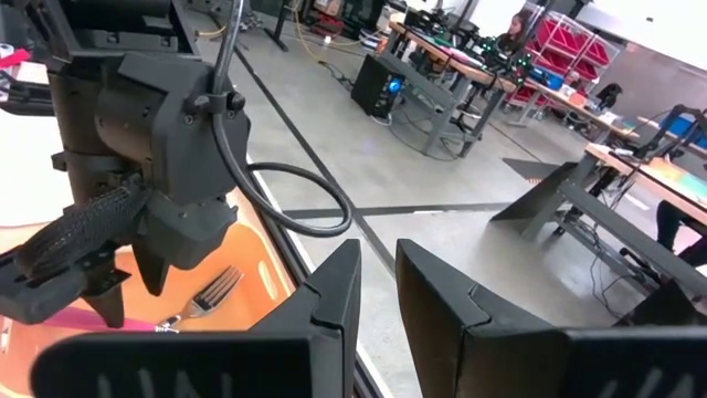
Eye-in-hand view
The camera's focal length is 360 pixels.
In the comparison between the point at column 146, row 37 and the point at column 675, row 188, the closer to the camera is the point at column 146, row 37.
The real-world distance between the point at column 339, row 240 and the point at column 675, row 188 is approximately 1.9 m.
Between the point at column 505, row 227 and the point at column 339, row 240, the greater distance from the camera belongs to the point at column 505, row 227.
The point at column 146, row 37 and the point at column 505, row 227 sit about 2.8 m from each other.
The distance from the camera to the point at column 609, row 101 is 4.9 m.
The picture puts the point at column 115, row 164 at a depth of 0.2 m.
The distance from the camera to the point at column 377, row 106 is 3.5 m.
